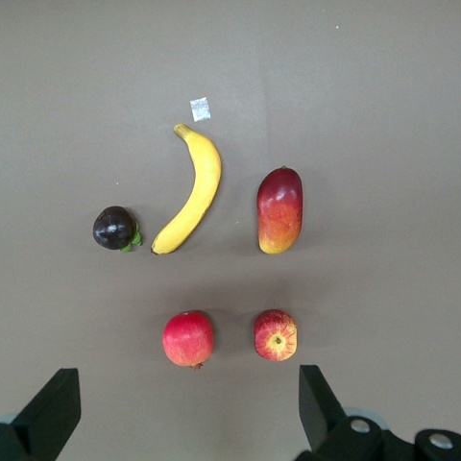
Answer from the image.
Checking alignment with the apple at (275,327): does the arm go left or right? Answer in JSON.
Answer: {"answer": "right"}
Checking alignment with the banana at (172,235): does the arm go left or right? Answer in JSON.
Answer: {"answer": "left"}
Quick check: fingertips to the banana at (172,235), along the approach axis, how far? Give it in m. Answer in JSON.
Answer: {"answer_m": 0.376}
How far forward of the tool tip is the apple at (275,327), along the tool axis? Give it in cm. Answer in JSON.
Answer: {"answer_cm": 35.9}
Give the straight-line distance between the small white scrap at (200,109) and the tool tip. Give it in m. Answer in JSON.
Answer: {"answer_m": 0.438}
